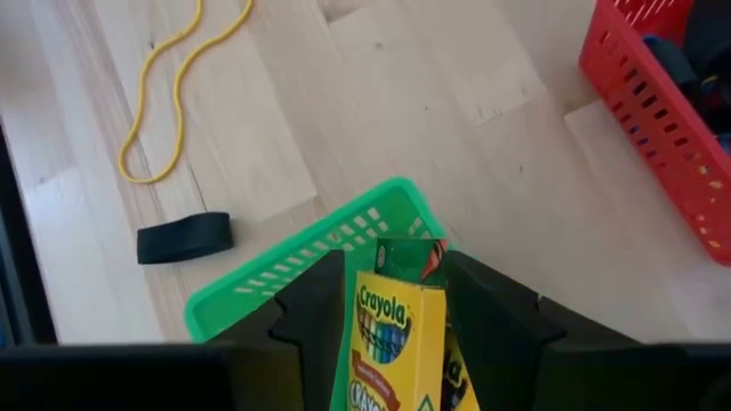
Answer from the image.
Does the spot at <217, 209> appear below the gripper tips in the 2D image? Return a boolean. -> false
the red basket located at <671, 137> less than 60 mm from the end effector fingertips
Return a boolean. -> false
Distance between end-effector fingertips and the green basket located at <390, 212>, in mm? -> about 59 mm
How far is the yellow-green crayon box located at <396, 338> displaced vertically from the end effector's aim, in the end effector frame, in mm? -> 44 mm down
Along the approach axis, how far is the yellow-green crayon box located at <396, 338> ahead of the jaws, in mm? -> about 21 mm
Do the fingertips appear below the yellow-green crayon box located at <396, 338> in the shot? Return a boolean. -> false
